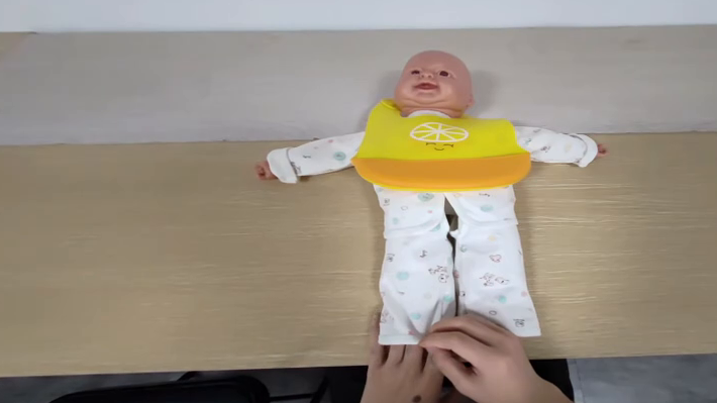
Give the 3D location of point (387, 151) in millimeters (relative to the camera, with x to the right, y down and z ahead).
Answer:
(36, -79, 386)

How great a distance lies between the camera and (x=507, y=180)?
1.126ft

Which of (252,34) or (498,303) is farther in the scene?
(252,34)

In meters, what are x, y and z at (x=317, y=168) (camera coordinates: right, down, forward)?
(-0.053, -0.061, 0.471)

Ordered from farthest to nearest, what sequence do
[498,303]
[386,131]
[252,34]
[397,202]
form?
[252,34] → [386,131] → [397,202] → [498,303]

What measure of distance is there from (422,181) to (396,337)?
21.4cm

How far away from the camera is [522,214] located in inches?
15.09

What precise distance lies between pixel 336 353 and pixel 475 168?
0.309 meters

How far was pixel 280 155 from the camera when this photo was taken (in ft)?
1.593

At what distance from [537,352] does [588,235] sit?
0.196m

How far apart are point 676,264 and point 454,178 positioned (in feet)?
1.031

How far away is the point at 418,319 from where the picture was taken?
0.305 metres

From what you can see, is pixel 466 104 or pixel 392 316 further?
pixel 466 104

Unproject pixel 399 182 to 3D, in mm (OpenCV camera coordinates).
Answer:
(47, -29, 361)

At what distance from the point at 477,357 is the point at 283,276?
26.6 cm

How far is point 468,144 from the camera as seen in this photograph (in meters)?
0.371

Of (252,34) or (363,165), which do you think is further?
(252,34)

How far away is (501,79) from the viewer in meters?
0.536

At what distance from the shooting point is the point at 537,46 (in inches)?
22.17

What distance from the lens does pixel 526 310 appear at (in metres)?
0.301

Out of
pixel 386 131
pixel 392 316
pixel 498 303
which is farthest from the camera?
pixel 386 131

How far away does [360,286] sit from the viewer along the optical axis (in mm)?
389

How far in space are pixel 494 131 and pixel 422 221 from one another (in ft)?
0.621
